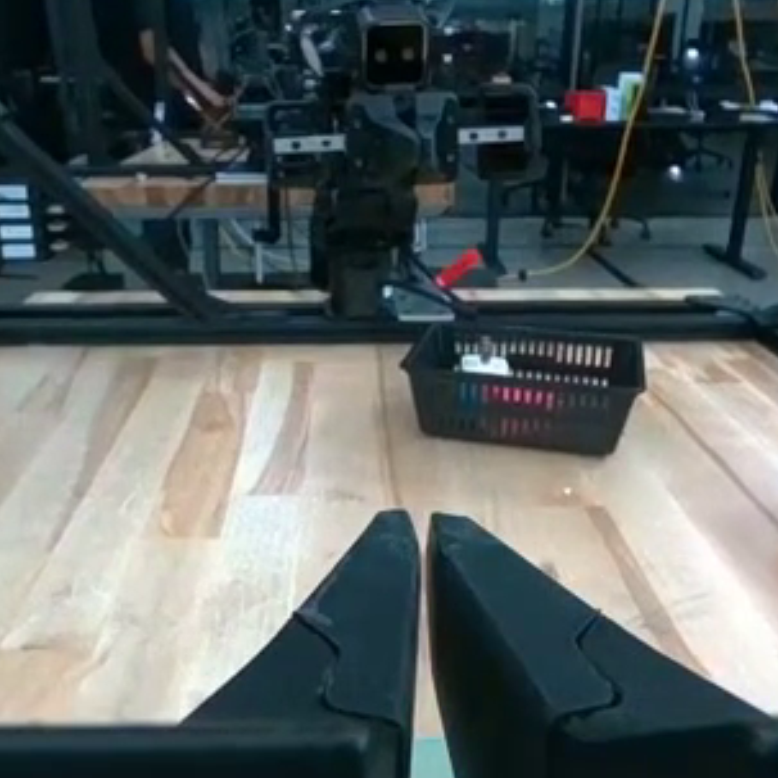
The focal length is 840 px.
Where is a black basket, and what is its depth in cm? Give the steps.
Location: (555, 406)
Endpoints: (413, 378), (633, 398)
Apparent size = √((633 − 413)² + (398 − 378)²) = 221 px
Physical size ≈ 13.9 cm
Depth = focal length × physical size / apparent size = 840 × 13.9 / 221 = 52.8 cm
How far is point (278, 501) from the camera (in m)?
0.492
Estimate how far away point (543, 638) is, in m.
0.072
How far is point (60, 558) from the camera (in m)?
0.437
